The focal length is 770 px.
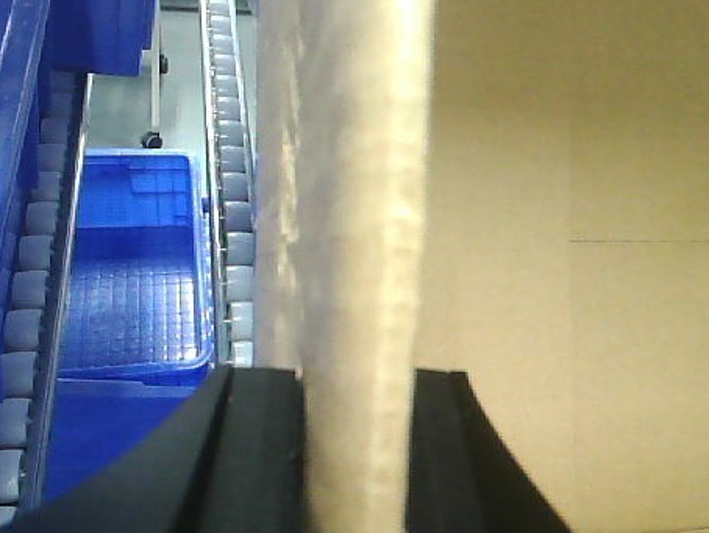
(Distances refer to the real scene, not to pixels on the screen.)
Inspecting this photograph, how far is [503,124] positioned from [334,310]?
0.266 meters

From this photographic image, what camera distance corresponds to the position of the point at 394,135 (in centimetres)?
7.9

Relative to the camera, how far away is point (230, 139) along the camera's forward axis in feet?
2.311

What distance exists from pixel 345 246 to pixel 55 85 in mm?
676

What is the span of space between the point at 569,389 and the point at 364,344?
11.12 inches

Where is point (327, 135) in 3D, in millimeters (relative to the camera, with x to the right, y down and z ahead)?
(-3, -16, 92)

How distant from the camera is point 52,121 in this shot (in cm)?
66.3

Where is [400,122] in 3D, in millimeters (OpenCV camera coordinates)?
(5, -15, 79)

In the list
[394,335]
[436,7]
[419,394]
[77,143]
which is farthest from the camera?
[77,143]

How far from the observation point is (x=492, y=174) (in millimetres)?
336

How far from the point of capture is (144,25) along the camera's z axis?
0.658 metres

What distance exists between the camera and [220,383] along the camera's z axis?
0.113m

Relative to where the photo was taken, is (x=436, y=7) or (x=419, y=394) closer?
(x=419, y=394)

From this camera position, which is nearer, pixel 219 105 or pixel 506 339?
pixel 506 339

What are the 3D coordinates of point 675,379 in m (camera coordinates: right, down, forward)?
(0.145, 0.051, 0.359)

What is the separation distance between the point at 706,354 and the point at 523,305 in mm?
93

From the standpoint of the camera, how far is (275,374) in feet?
0.370

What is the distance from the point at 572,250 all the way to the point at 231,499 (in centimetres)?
28.5

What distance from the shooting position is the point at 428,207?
0.329 metres

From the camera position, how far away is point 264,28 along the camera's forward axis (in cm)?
19.4

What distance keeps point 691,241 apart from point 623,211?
0.120ft

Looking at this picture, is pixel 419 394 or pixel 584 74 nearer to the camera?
pixel 419 394

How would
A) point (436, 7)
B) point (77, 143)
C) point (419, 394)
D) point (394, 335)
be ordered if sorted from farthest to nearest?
point (77, 143) > point (436, 7) > point (419, 394) > point (394, 335)
